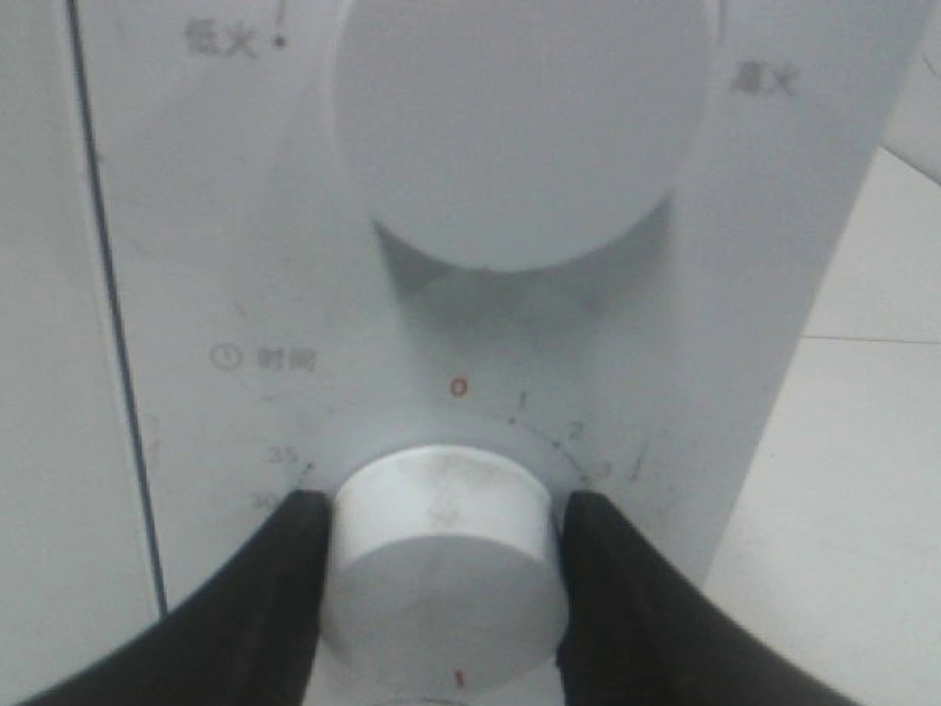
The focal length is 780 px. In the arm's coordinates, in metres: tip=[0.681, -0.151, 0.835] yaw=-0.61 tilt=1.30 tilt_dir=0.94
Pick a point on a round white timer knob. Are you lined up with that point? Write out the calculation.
Round white timer knob: at (441, 561)
Spot straight below the gripper: (443, 549)
Error right in the image ≈ -0.001 m
Error up in the image ≈ -0.011 m
Image right, in the arm's axes = (cos(yaw), sin(yaw)) = (cos(-0.61), sin(-0.61)) = (0.820, -0.573)
Image up, in the arm's axes = (-sin(yaw), cos(yaw)) = (0.573, 0.820)
Move = error right × image right + error up × image up = -0.001 × (0.820, -0.573) + (-0.011) × (0.573, 0.820) = (-0.007, -0.008) m
New position = tip + move = (0.681, -0.151) + (-0.007, -0.008) = (0.674, -0.159) m
Length of the move = √((-0.007)² + (-0.008)²) = 0.011 m
Lined up (within 0.02 m)? 0.011 < 0.02, so yes
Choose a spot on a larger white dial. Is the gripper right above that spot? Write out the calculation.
Larger white dial: at (521, 111)
Spot straight below the gripper: (443, 549)
Error right in the image ≈ 0.001 m
Error up in the image ≈ -0.005 m, after correcting for the viewing angle (in raw pixels, the point is above the landing spot)
Image right, in the arm's axes = (cos(yaw), sin(yaw)) = (cos(-0.61), sin(-0.61)) = (0.820, -0.573)
Image up, in the arm's axes = (-sin(yaw), cos(yaw)) = (0.573, 0.820)
Move = error right × image right + error up × image up = 0.001 × (0.820, -0.573) + (-0.005) × (0.573, 0.820) = (-0.002, -0.005) m
New position = tip + move = (0.681, -0.151) + (-0.002, -0.005) = (0.679, -0.156) m
Length of the move = √((-0.002)² + (-0.005)²) = 0.005 m
Lined up (within 0.02 m)? 0.005 < 0.02, so yes
